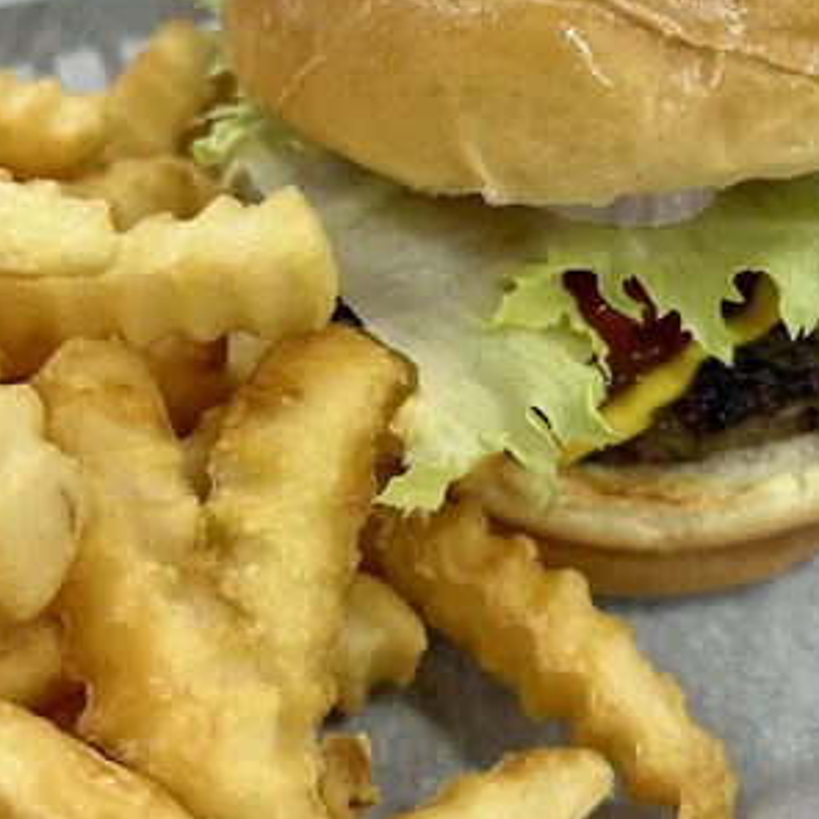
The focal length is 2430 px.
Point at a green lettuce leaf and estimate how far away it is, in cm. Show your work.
Pixel: (446, 316)
Edges: (255, 120), (557, 460)
Apparent size = sqrt((557 - 255)**2 + (460 - 120)**2) = 455 px
Actual size ~ 5.8 cm
Distance = focal length * actual size / apparent size = 2430 * 5.8 / 455 = 31.0 cm
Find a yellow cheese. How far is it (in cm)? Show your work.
Pixel: (679, 374)
Edges: (563, 466), (776, 297)
Apparent size = sqrt((776 - 563)**2 + (466 - 297)**2) = 272 px
Actual size ~ 3.5 cm
Distance = focal length * actual size / apparent size = 2430 * 3.5 / 272 = 31.3 cm
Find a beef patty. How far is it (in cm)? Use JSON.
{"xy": [759, 402], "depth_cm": 32.1}
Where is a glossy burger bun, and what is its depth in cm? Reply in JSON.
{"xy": [715, 504], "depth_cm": 32.1}
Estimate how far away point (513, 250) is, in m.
0.319
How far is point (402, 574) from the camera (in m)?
0.308
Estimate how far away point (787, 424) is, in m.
0.323
